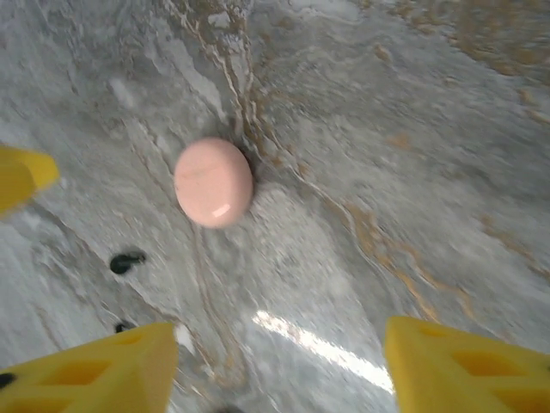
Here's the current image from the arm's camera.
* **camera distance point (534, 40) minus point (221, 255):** -3.6 inches
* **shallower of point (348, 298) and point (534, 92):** point (534, 92)
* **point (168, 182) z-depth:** 8.8 inches
